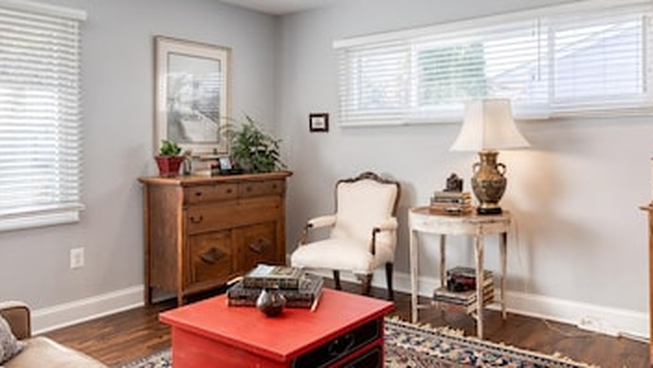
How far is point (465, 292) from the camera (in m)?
3.467
